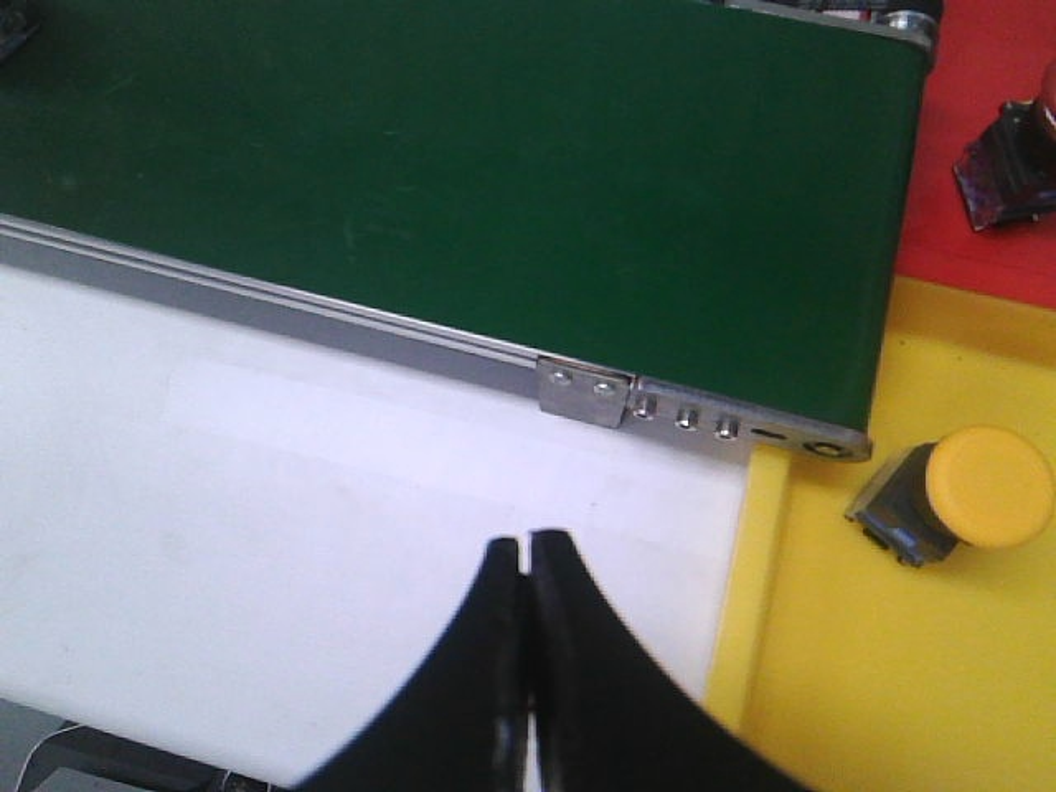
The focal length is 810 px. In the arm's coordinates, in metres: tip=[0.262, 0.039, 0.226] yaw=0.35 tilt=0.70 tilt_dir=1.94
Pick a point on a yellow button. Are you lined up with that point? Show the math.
Yellow button: pixel (987, 479)
Spot straight below the gripper: (551, 640)
Error right in the image ≈ 0.136 m
Error up in the image ≈ 0.043 m
Image right, in the arm's axes = (cos(yaw), sin(yaw)) = (cos(0.35), sin(0.35)) = (0.939, 0.343)
Image up, in the arm's axes = (-sin(yaw), cos(yaw)) = (-0.343, 0.939)
Move = error right × image right + error up × image up = 0.136 × (0.939, 0.343) + 0.043 × (-0.343, 0.939) = (0.113, 0.087) m
Goal = tip + move = (0.262, 0.039) + (0.113, 0.087) = (0.375, 0.126) m
Length of the move = √(0.113² + 0.087²) = 0.143 m
Lined up (within 0.02 m)? 0.143 ≥ 0.02, so no
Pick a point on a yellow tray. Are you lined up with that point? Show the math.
Yellow tray: pixel (870, 672)
Spot straight below the gripper: (551, 640)
Error right in the image ≈ 0.119 m
Error up in the image ≈ -0.013 m
Image right, in the arm's axes = (cos(yaw), sin(yaw)) = (cos(0.35), sin(0.35)) = (0.939, 0.343)
Image up, in the arm's axes = (-sin(yaw), cos(yaw)) = (-0.343, 0.939)
Move = error right × image right + error up × image up = 0.119 × (0.939, 0.343) + (-0.013) × (-0.343, 0.939) = (0.116, 0.029) m
Goal = tip + move = (0.262, 0.039) + (0.116, 0.029) = (0.378, 0.068) m
Length of the move = √(0.116² + 0.029²) = 0.120 m
Lined up (within 0.02 m)? 0.120 ≥ 0.02, so no
